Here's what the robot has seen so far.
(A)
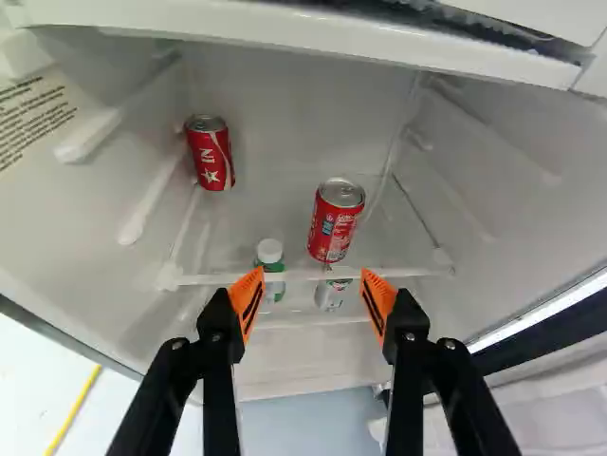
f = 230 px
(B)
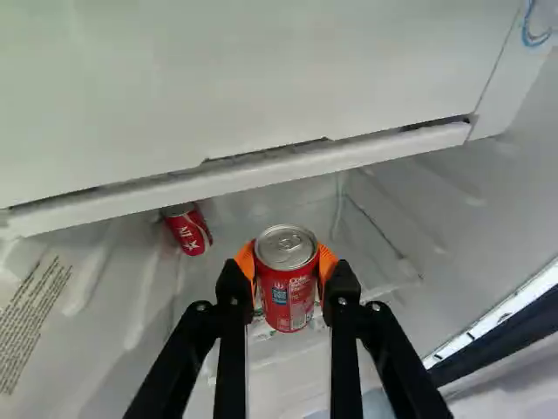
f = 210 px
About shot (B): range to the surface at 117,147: 10.2 centimeters
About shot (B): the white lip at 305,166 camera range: 15.0 centimeters
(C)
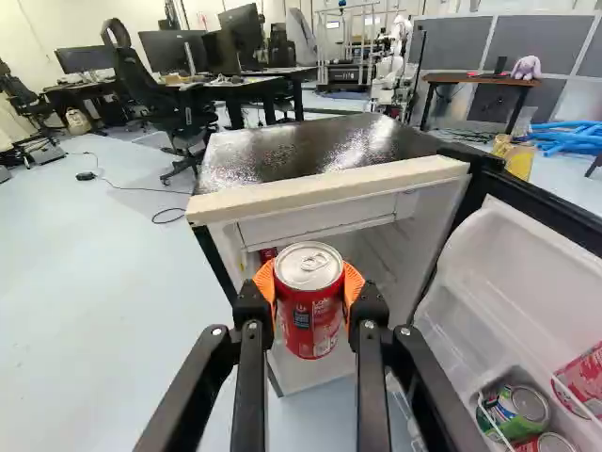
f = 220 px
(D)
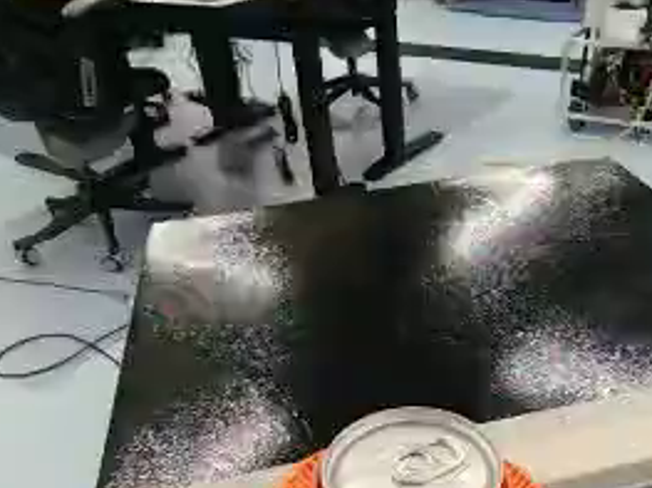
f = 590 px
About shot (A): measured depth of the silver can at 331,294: 40.2 centimeters
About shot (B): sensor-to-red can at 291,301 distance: 16.5 centimeters
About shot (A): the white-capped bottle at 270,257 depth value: 35.3 centimeters
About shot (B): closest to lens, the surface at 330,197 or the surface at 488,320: the surface at 488,320
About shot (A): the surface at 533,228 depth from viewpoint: 22.8 centimeters
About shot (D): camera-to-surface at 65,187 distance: 304.4 centimeters
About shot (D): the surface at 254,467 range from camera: 31.4 centimeters
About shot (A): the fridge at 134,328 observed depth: 22.0 centimeters
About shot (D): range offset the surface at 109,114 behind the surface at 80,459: 68.6 centimeters
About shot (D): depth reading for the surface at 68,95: 205.3 centimeters
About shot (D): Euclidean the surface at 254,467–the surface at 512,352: 17.6 centimeters
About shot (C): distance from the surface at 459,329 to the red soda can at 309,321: 37.5 centimeters
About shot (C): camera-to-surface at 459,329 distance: 40.2 centimeters
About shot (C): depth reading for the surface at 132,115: 447.8 centimeters
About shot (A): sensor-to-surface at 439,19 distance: 12.8 centimeters
